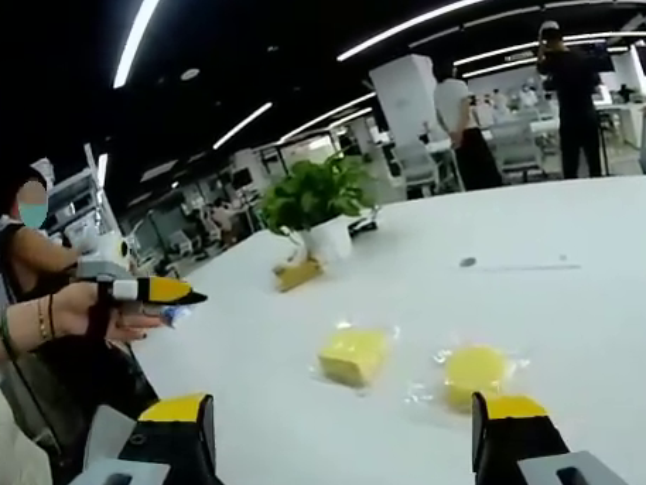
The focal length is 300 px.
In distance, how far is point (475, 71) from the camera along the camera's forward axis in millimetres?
4750

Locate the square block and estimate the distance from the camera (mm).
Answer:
[356, 355], 403 mm

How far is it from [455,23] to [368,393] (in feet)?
19.129

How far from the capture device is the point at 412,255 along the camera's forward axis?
754 mm

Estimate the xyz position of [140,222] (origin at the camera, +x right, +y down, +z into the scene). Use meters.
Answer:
(-3.749, -0.473, 5.313)

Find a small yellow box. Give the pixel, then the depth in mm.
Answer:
(300, 273), 858 mm

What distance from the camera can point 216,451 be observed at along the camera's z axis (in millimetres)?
350

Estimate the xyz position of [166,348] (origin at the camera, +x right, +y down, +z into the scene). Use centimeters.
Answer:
(-50.2, 32.2, 80.7)

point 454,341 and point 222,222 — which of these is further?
point 222,222

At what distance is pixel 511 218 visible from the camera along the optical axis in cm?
71.0

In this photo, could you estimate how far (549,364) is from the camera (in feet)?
0.882

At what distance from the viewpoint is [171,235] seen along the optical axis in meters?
5.627

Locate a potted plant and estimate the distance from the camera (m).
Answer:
(320, 194), 0.857 m

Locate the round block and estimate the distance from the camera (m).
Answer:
(475, 372), 0.283 m

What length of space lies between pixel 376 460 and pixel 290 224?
0.725 meters

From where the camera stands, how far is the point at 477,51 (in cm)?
449.2

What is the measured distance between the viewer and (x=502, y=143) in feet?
8.563

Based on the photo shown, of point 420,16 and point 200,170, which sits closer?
point 420,16

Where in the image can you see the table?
(625, 300)

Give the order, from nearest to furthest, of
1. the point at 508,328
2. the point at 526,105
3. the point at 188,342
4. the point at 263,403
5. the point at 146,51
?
the point at 508,328, the point at 263,403, the point at 188,342, the point at 146,51, the point at 526,105

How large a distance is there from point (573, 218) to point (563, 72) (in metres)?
2.243

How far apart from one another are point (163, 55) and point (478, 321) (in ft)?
11.499
